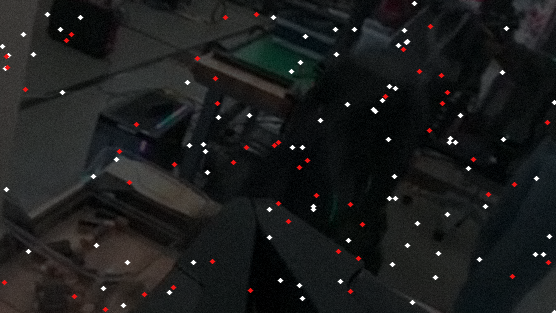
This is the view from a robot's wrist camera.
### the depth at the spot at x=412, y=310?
0.07 metres

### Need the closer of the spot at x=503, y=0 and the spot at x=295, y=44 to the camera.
the spot at x=503, y=0

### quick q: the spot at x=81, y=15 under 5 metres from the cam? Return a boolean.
true

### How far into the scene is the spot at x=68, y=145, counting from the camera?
2.74 metres

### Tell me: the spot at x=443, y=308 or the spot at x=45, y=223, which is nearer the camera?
the spot at x=45, y=223

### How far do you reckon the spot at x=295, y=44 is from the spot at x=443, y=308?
1.43 metres

